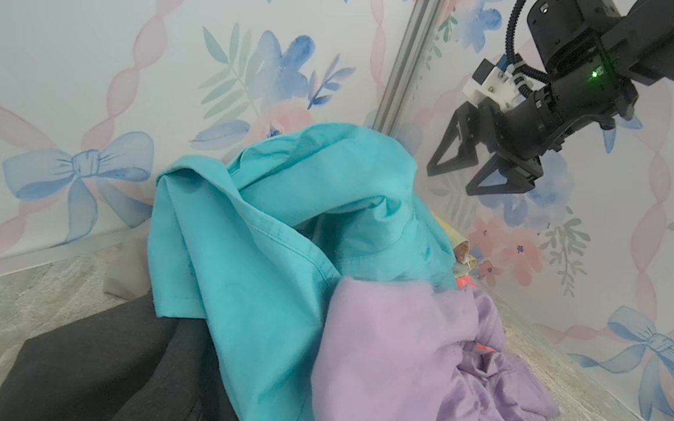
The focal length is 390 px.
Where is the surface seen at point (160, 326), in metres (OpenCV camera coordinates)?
(-0.141, 0.089, 0.314)

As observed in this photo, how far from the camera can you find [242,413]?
248 millimetres

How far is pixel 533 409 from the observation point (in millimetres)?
410

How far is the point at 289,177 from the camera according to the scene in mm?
336

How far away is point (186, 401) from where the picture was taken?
26.1 cm

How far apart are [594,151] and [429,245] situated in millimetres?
373

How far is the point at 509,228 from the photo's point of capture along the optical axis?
0.67m

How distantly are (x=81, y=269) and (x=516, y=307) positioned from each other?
0.66 m

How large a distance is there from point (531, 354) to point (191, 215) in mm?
498

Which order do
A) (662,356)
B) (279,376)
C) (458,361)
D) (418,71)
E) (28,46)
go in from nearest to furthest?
(279,376) < (458,361) < (28,46) < (662,356) < (418,71)

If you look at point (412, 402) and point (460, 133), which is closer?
point (412, 402)

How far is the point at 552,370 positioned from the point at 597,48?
0.39 metres

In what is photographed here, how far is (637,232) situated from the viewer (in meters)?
0.54

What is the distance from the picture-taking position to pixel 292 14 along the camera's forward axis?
545 mm

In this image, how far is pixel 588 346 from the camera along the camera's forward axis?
604 millimetres

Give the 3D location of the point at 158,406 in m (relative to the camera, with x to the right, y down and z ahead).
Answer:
(-0.120, 0.124, 0.255)

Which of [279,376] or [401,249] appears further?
[401,249]

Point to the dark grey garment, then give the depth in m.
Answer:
[86, 396], 0.287 m
